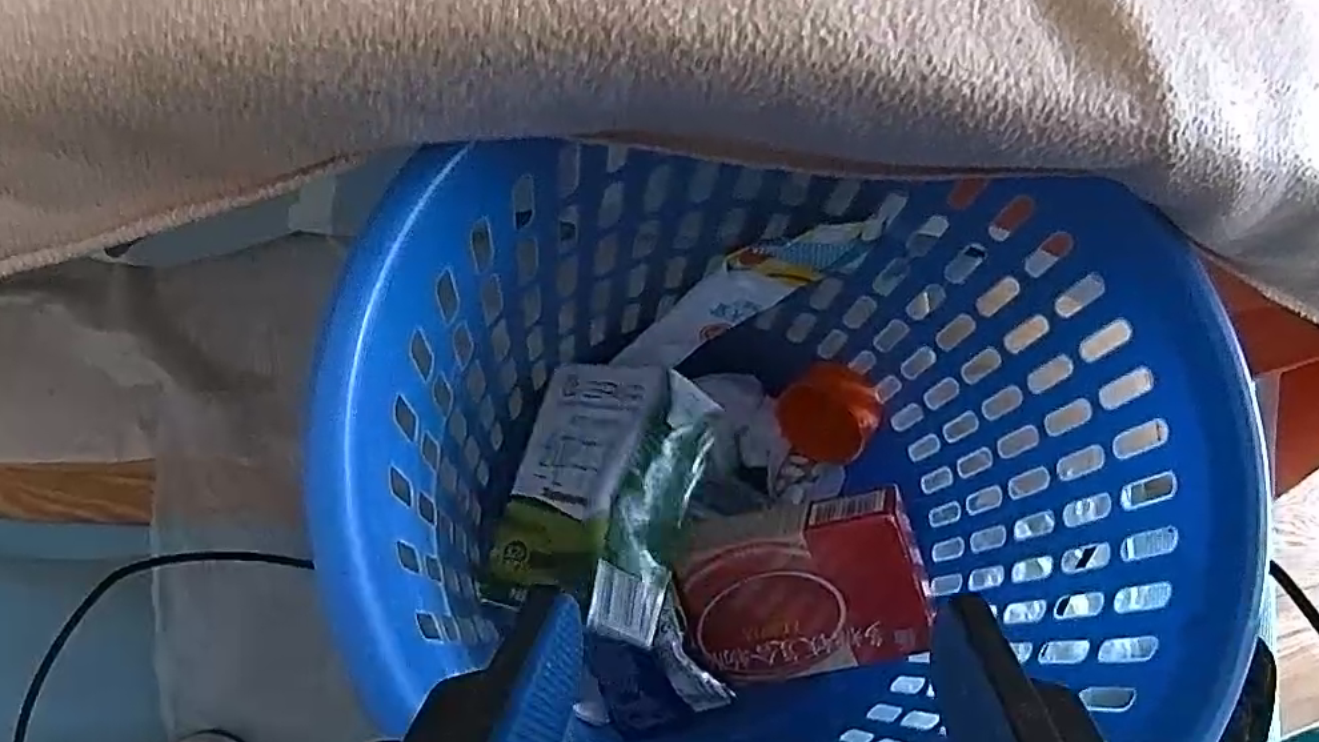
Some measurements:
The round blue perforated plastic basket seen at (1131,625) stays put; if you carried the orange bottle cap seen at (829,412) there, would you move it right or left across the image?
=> right
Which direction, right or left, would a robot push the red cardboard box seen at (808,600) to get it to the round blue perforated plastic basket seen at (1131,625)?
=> right
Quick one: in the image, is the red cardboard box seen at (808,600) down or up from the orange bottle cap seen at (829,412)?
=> down
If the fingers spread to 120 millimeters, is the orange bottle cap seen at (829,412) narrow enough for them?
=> yes
